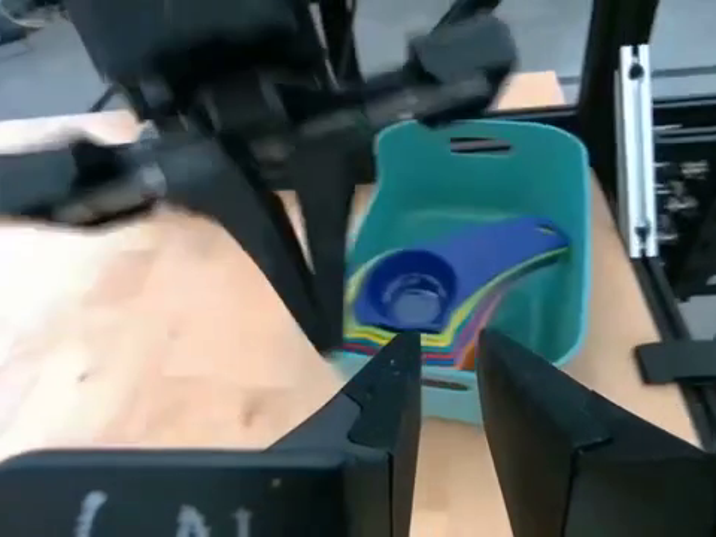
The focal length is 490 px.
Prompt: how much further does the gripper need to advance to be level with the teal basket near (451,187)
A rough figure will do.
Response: 27 centimeters.

